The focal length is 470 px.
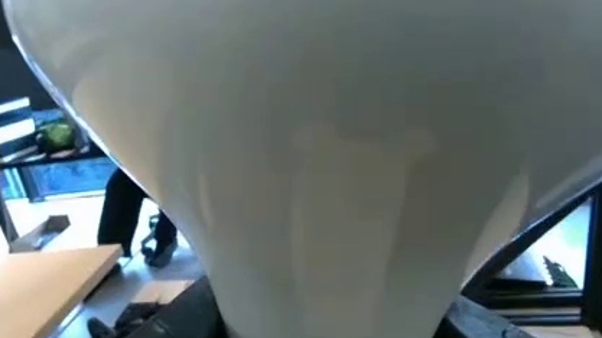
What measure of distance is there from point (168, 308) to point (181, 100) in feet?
0.15

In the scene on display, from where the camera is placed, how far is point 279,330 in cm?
6.6

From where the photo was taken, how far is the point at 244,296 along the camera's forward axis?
0.216ft

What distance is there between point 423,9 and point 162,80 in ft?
0.09

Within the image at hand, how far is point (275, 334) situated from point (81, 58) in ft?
0.15

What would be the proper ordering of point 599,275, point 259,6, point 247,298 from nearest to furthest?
point 259,6
point 247,298
point 599,275

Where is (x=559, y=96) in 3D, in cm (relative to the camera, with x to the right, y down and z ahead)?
(2.6, -0.7, 4.9)

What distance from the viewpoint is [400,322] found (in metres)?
0.07

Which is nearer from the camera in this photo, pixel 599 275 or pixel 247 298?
pixel 247 298

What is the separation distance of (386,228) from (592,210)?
23.66 inches

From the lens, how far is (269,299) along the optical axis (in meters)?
0.06

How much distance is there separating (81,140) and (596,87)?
2.04m

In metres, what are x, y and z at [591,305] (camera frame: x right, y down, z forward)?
(0.363, 0.172, 0.594)

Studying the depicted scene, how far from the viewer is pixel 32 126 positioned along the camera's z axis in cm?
194.4

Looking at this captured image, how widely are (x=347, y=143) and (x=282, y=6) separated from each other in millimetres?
15

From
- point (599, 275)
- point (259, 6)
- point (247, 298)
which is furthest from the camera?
point (599, 275)

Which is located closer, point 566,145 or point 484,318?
point 566,145

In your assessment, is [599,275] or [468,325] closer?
[468,325]

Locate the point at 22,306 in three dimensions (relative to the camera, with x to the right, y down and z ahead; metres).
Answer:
(-0.476, 0.234, 0.745)

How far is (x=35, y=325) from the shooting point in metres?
0.68

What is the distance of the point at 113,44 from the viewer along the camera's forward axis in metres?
0.05

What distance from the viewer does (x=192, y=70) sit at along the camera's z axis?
4.8cm

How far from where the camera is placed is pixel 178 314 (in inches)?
3.04
